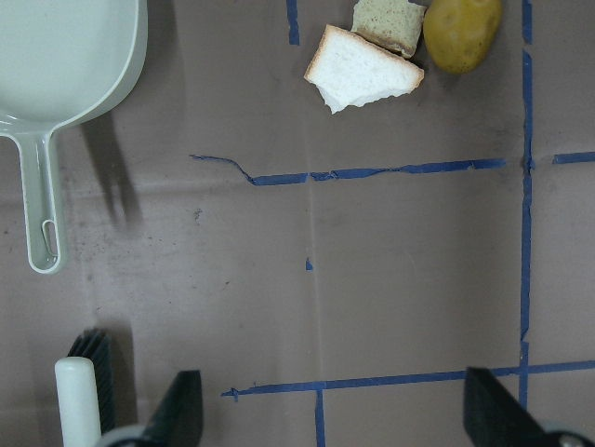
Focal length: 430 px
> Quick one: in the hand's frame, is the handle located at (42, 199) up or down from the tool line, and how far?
up by 0.053 m
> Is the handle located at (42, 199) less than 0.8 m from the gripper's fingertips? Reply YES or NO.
YES
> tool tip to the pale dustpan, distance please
0.435 m
